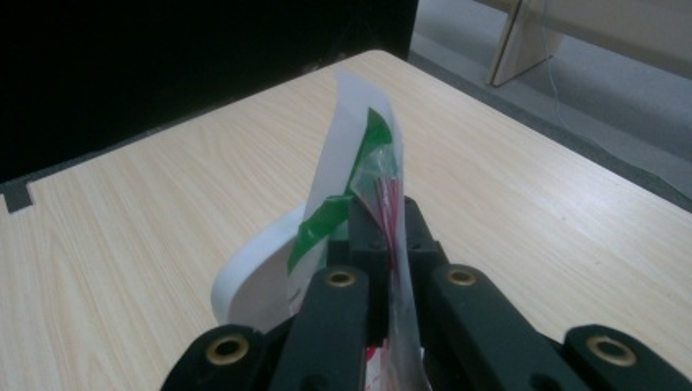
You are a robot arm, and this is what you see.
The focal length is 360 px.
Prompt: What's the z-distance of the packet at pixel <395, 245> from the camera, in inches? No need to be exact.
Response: 3in

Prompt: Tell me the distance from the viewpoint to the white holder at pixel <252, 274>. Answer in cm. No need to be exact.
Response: 13cm

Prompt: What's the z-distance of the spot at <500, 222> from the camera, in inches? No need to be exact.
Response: 14in

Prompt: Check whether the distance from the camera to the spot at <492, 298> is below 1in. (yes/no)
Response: No

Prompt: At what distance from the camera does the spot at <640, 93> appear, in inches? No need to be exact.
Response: 69in

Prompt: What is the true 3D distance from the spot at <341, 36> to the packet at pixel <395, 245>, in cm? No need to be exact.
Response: 95cm

